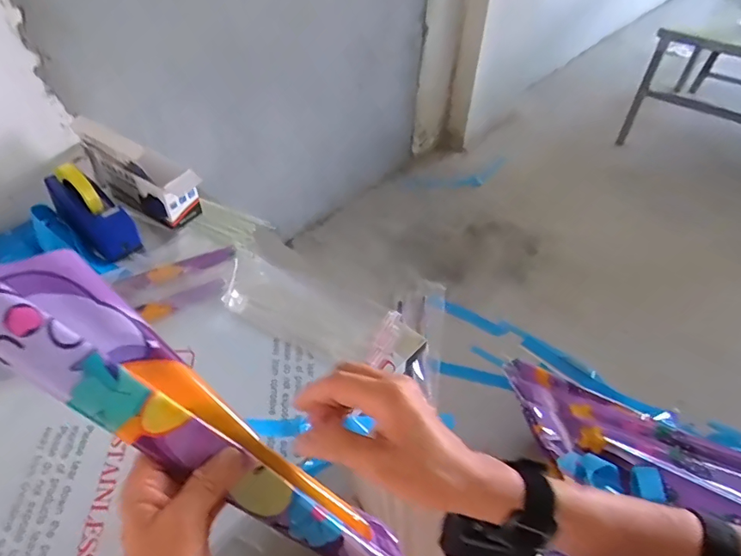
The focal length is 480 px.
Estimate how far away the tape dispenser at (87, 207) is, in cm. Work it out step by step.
Edges: (54, 170), (132, 254)
True size: about 21.7 cm
Apparent size = sqrt((132 - 54)^2 + (254 - 170)^2) = 115 px
Depth = focal length * true size / apparent size = 480 * 21.7 / 115 = 90.6 cm
